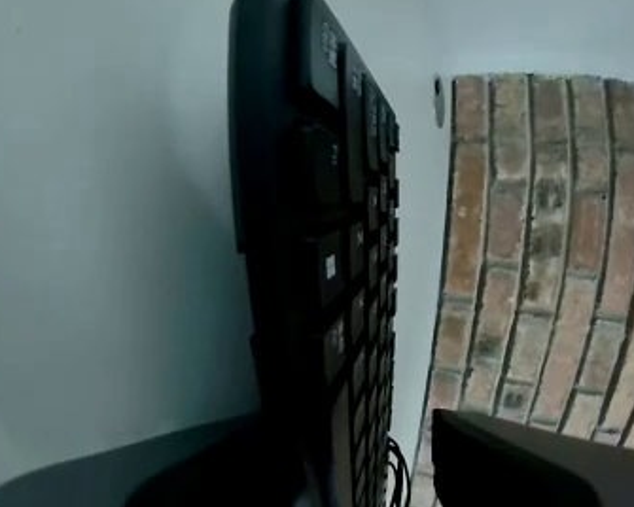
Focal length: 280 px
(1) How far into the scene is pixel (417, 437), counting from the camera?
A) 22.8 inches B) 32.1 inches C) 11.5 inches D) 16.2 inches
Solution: D) 16.2 inches
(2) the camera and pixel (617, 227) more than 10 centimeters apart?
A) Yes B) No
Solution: A) Yes
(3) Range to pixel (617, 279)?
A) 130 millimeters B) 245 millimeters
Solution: B) 245 millimeters
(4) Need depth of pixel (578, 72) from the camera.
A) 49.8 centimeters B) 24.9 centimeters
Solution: B) 24.9 centimeters
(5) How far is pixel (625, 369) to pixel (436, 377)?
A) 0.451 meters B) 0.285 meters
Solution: B) 0.285 meters
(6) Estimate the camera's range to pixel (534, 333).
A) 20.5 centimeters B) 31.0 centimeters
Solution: B) 31.0 centimeters
